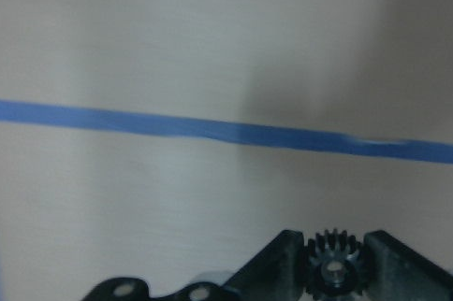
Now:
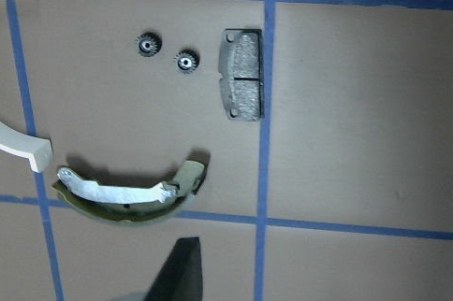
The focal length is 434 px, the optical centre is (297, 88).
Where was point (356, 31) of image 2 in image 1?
[132, 179]
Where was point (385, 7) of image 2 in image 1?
[183, 140]
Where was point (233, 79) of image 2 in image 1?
out of view
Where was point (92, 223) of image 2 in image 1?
out of view
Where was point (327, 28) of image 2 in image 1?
[77, 171]
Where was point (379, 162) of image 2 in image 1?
out of view
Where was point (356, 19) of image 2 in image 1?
[130, 157]
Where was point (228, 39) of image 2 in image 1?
out of view
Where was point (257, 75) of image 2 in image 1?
out of view
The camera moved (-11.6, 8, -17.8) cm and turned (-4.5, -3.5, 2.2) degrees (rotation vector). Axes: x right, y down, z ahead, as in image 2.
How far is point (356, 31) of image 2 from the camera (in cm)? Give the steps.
Same point in image 1: (132, 179)
Lens distortion: small
With the camera's turn undone = (132, 179) rotated by (4.5, 3.5, -2.2) degrees = (167, 148)
Parallax in x = 167 − 356 = -189 px
Pixels from centre = 167 − 297 = -130 px
Depth = (focal length × move right − pixels from centre × move ahead) ÷ parallax = (434 × (-11.6) − (-130) × (-17.8)) ÷ (-189) = (-5034.4 − 2314) ÷ (-189) = -7348.4 ÷ (-189) = 38.9 cm
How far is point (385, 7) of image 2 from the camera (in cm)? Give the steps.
Same point in image 1: (183, 140)
Lens distortion: small
With the camera's turn undone = (183, 140) rotated by (4.5, 3.5, -2.2) degrees = (213, 109)
Parallax in x = 213 − 385 = -172 px
Pixels from centre = 213 − 297 = -84 px
Depth = (focal length × move right − pixels from centre × move ahead) ÷ parallax = (434 × (-11.6) − (-84) × (-17.8)) ÷ (-172) = (-5034.4 − 1495.2) ÷ (-172) = -6529.6 ÷ (-172) = 38.0 cm
